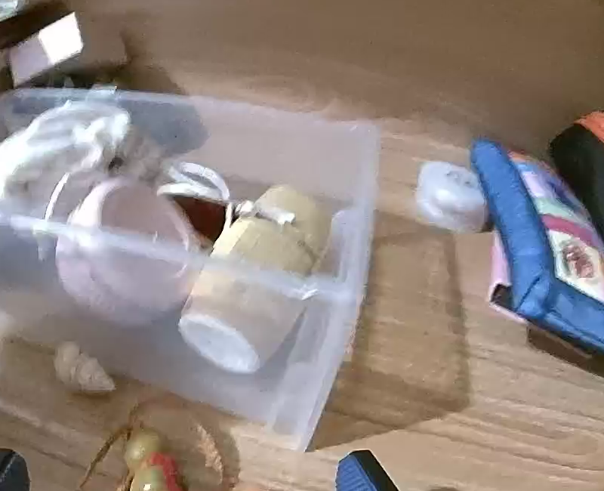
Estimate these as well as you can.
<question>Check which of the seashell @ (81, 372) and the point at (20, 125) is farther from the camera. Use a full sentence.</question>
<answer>Out of the seashell @ (81, 372) and the point at (20, 125), the one further from the camera is the point at (20, 125).</answer>
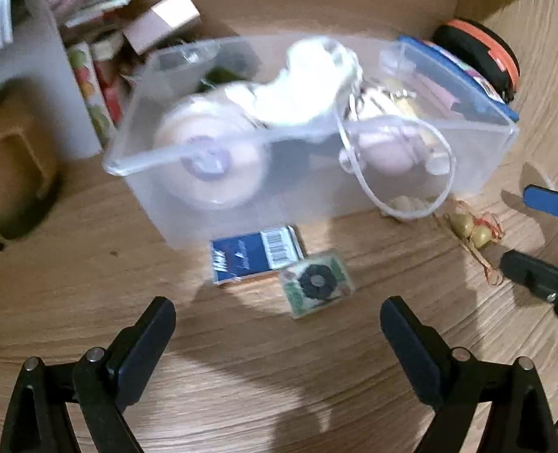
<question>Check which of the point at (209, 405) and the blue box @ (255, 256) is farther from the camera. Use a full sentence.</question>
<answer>Out of the point at (209, 405) and the blue box @ (255, 256), the one further from the camera is the blue box @ (255, 256).</answer>
